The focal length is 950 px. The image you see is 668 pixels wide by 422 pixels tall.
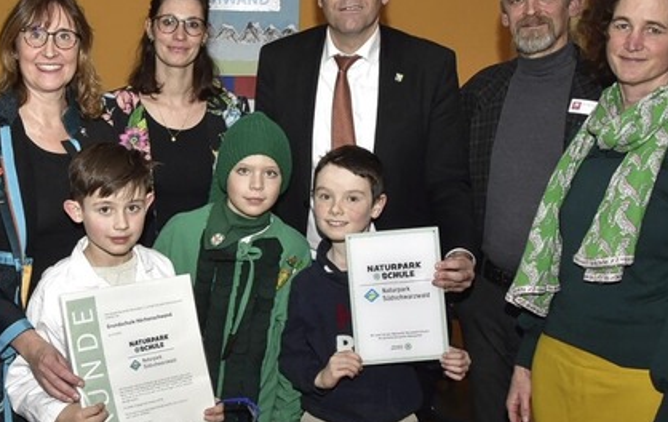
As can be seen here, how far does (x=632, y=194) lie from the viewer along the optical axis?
2.57 m

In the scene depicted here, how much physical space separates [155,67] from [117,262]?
1.01 metres

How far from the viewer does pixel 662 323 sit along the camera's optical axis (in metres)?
2.60

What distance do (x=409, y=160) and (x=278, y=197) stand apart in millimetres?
483

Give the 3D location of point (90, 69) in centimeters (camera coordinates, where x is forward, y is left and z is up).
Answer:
(302, 78, 46)

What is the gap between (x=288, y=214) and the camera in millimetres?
3407

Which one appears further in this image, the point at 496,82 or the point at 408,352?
the point at 496,82

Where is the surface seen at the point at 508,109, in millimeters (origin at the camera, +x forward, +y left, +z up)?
(3546, -637, 370)

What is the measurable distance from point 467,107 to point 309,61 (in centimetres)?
64

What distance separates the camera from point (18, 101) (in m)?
2.89

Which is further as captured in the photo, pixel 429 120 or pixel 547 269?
pixel 429 120

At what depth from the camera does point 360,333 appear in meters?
2.86

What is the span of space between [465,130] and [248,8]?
7.31 ft

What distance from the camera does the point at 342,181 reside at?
297cm

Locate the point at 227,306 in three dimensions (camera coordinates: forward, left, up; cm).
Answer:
(296, 33, -30)

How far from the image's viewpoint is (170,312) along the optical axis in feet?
8.50

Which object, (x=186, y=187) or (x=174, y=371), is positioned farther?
(x=186, y=187)

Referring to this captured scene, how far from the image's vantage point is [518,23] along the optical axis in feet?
12.0

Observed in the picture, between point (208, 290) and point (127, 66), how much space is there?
114 inches

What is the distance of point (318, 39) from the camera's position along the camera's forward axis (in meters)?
3.52

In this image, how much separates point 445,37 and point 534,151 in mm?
2188
